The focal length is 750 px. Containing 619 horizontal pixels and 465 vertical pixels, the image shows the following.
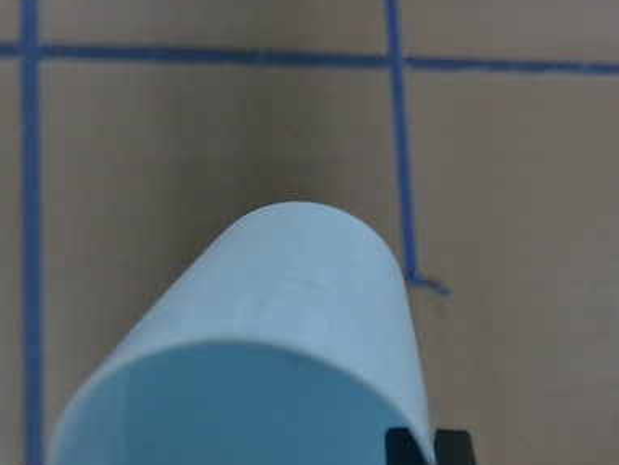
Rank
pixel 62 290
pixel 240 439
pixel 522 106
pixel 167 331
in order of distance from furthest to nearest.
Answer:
1. pixel 522 106
2. pixel 62 290
3. pixel 240 439
4. pixel 167 331

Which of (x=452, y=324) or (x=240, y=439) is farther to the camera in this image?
(x=452, y=324)

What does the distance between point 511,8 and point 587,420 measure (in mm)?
304

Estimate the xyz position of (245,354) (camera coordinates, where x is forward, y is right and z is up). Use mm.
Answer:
(195, -16, -31)

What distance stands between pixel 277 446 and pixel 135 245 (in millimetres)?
300

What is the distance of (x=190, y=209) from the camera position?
47.0 cm

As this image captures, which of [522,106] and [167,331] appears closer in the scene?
[167,331]

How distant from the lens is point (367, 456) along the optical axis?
0.586 ft

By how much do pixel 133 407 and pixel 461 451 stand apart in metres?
0.070

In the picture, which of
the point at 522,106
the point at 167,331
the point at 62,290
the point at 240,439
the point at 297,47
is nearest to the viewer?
the point at 167,331

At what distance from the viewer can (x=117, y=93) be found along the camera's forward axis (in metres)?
0.463

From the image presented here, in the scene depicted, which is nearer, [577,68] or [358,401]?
[358,401]

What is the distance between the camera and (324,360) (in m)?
0.132

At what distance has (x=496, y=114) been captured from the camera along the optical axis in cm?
52.6

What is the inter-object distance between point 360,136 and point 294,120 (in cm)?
4.6

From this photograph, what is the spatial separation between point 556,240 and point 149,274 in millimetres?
283

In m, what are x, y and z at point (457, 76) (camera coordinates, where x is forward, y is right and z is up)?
(0.520, 0.104, 0.110)

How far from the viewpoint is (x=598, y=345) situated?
0.536 metres

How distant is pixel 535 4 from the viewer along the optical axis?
54.0 cm

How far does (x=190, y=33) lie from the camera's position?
476 mm

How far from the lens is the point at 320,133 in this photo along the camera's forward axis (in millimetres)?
493

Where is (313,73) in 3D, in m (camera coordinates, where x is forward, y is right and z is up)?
(0.494, 0.003, 0.105)

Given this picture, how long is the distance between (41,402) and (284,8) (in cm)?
28.1
